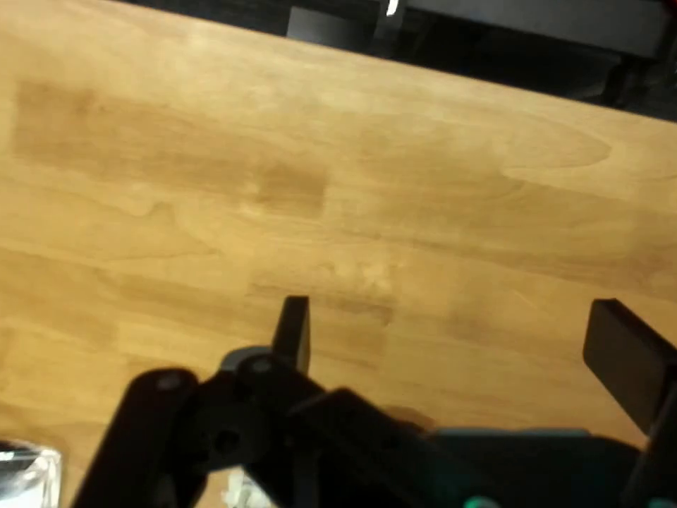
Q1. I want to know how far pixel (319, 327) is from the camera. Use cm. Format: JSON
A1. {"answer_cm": 47}

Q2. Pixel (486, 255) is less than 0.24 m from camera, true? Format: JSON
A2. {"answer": false}

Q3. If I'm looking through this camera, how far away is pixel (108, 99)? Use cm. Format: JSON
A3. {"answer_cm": 44}

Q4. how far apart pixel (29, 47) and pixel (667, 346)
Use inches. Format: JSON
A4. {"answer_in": 20}

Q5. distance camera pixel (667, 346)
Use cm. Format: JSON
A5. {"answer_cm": 13}

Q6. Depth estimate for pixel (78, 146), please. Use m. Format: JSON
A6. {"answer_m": 0.45}

